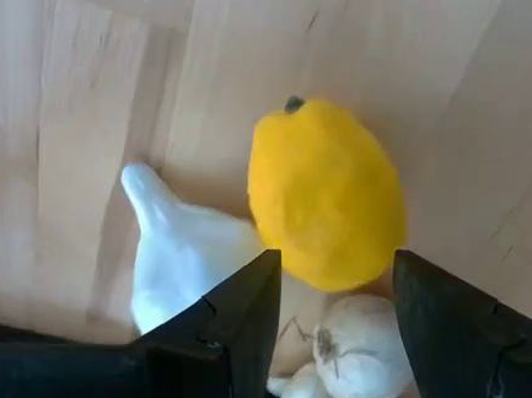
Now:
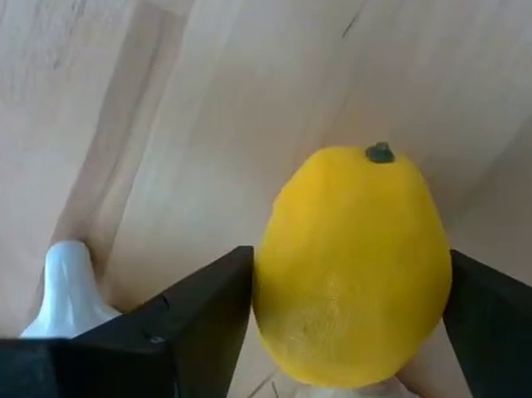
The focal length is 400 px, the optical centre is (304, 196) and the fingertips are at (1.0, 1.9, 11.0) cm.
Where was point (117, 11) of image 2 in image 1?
[134, 36]
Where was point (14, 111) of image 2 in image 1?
[64, 124]
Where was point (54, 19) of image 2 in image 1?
[88, 50]
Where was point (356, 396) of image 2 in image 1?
[358, 315]
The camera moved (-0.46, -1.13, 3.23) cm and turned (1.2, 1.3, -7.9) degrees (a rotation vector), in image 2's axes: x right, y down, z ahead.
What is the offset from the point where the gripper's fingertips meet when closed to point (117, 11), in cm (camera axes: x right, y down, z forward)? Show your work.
Same point in image 1: (134, 36)
Lens distortion: small
Without the rotation = (134, 36) rotated by (-1.2, -1.3, 7.9) degrees = (148, 22)
Shift in x = 148 - 117 = 31 px
Pixels from centre = 148 - 304 = -156 px
Depth = (focal length * move right - pixels from centre * move ahead) / shift = (400 * (-0.46) - (-156) * 3.23) / 31 = (-184 - (-503.88)) / 31 = 319.88 / 31 = 10.3 cm
Right of the camera = (x - centre x) * depth / focal length = (117 - 304) * 10.3 / 400 = -4.8 cm
Down from the camera = (y - centre y) * depth / focal length = (11 - 196) * 10.3 / 400 = -4.8 cm
From the fingertips = (right, down, depth) - fingertips = (-4.8, -4.8, 10.3) - (1.0, 1.9, 11.0) = (-5.8, -6.7, -0.7) cm
If I closed now, would that point be between the fingertips? no
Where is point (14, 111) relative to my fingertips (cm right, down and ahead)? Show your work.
Same point in image 1: (64, 124)
Lens distortion: small
Without the rotation = (64, 124) rotated by (-1.2, -1.3, 7.9) degrees = (64, 98)
Shift in x = 64 - 14 = 50 px
Pixels from centre = 64 - 304 = -240 px
Depth = (focal length * move right - pixels from centre * move ahead) / shift = (400 * (-0.46) - (-240) * 3.23) / 50 = (-184 - (-775.2)) / 50 = 591.2 / 50 = 11.8 cm
Right of the camera: about -8.7 cm
Down from the camera: about -2.6 cm
From the fingertips = (right, down, depth) - fingertips = (-8.7, -2.6, 11.8) - (1.0, 1.9, 11.0) = (-9.7, -4.5, 0.8) cm
If I closed now, would that point be between the fingertips? no
